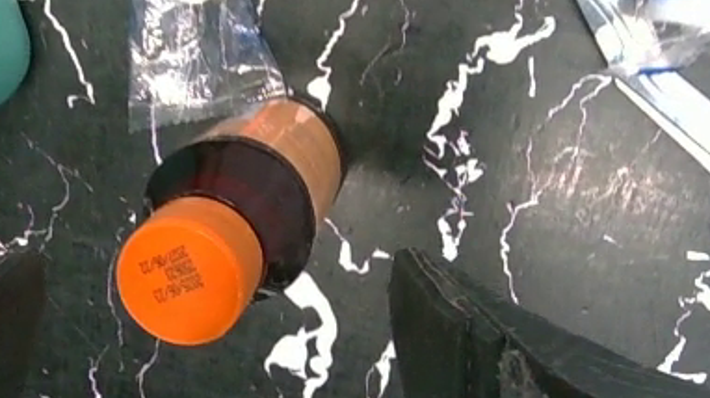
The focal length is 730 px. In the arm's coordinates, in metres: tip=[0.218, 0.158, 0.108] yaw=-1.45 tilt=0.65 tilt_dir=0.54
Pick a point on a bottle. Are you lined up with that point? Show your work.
Bottle: at (240, 199)
Where the gripper would land if lowered vertically: (216, 260)
Gap right in the image ≈ -0.001 m
Gap up in the image ≈ 0.007 m
Image right, in the arm's axes = (cos(yaw), sin(yaw)) = (cos(-1.45), sin(-1.45)) = (0.121, -0.993)
Image up, in the arm's axes = (-sin(yaw), cos(yaw)) = (0.993, 0.121)
Move = gap right × image right + gap up × image up = -0.001 × (0.121, -0.993) + 0.007 × (0.993, 0.121) = (0.007, 0.002) m
Goal = tip + move = (0.218, 0.158) + (0.007, 0.002) = (0.225, 0.160) m
Distance to move = √(0.007² + 0.002²) = 0.007 m
Lined up (within 0.02 m)? 0.007 < 0.02, so yes
